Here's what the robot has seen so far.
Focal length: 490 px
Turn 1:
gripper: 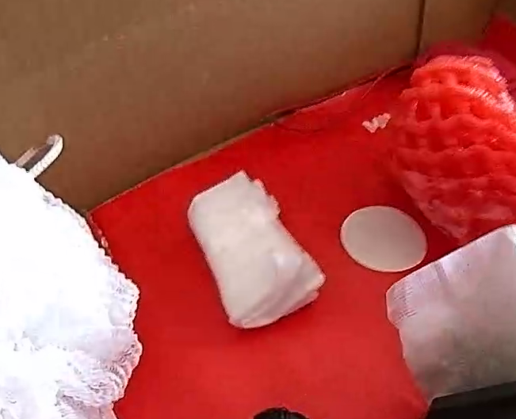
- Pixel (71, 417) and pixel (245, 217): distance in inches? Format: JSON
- {"answer_in": 3.3}
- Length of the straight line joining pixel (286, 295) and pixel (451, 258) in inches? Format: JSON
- {"answer_in": 2.1}
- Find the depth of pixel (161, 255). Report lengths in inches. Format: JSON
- {"answer_in": 6.9}
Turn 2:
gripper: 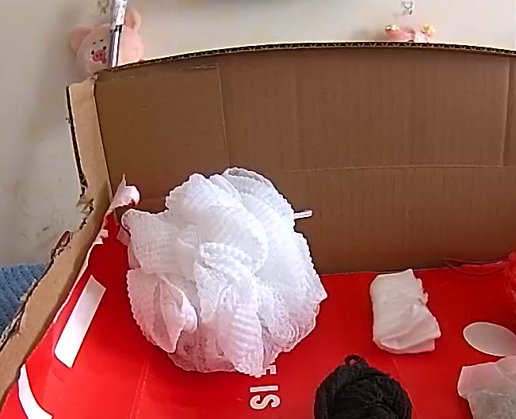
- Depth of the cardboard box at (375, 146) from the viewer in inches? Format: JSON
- {"answer_in": 10.5}
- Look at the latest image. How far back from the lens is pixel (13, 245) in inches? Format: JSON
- {"answer_in": 53.0}
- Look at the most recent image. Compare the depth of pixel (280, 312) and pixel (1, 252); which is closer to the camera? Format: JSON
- {"answer": "pixel (280, 312)"}
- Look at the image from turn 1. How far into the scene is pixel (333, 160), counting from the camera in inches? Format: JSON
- {"answer_in": 7.9}
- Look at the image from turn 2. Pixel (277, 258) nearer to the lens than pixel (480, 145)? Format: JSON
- {"answer": true}
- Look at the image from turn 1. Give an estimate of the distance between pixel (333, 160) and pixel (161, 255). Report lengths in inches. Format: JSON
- {"answer_in": 3.2}
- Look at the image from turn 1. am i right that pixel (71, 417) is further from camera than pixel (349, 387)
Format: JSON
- {"answer": false}
